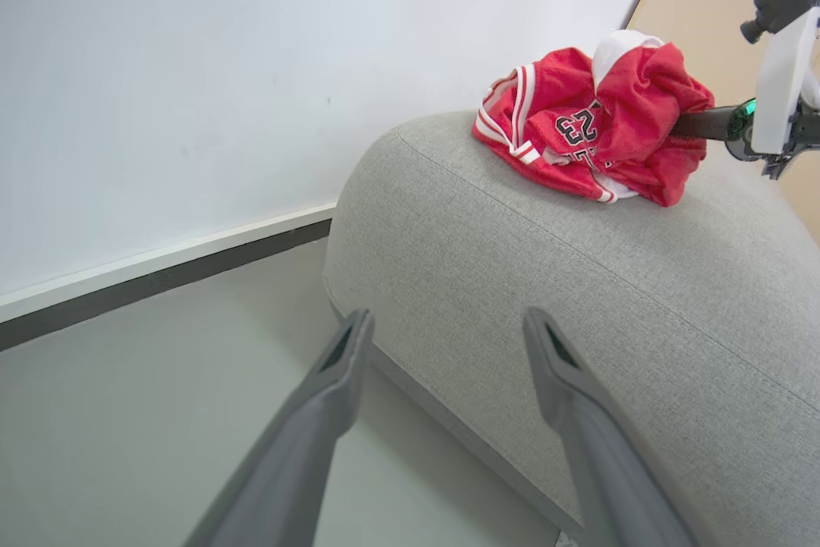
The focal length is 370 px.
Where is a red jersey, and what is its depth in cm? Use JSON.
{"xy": [591, 129], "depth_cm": 31.1}
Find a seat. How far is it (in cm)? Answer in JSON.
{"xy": [635, 304], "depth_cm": 27.7}
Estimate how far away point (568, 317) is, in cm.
29.0
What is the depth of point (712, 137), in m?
0.29
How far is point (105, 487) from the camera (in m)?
0.32
